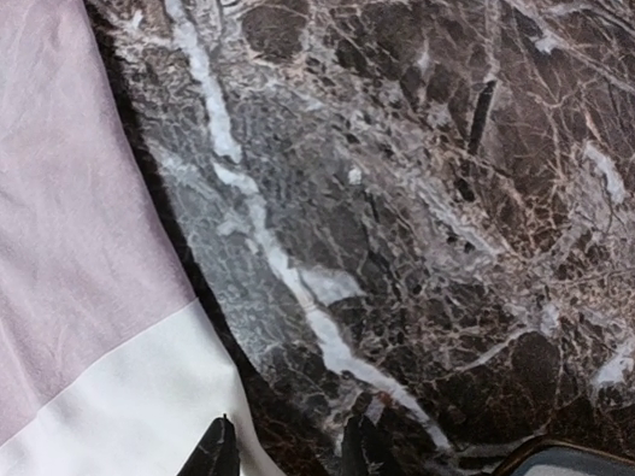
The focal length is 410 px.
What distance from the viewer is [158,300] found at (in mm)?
98

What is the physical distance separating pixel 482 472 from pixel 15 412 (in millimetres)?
161

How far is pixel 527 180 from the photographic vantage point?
0.080 meters

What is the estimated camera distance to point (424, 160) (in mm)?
83

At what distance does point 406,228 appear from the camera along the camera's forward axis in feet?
0.281

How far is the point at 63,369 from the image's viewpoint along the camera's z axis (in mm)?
109

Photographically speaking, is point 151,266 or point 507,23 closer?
point 507,23

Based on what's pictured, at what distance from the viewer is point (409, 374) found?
90 mm

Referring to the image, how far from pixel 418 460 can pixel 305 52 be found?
101 mm

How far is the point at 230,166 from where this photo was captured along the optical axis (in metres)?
0.091

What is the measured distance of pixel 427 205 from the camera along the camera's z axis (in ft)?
0.277

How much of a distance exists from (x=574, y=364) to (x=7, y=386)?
18.2 cm

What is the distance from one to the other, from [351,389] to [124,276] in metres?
0.064

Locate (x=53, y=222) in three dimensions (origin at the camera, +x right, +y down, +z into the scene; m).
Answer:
(-0.076, -0.005, 0.102)

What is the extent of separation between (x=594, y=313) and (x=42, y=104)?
15.7 cm

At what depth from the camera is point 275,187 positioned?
9.0cm

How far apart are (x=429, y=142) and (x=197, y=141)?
0.052m

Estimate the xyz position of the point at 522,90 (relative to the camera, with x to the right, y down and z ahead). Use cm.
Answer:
(4.4, -3.1, 7.7)

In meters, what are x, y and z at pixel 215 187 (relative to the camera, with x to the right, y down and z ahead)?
(-0.023, -0.012, 0.092)

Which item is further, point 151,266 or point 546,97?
point 151,266

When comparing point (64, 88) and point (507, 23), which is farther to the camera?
point (64, 88)
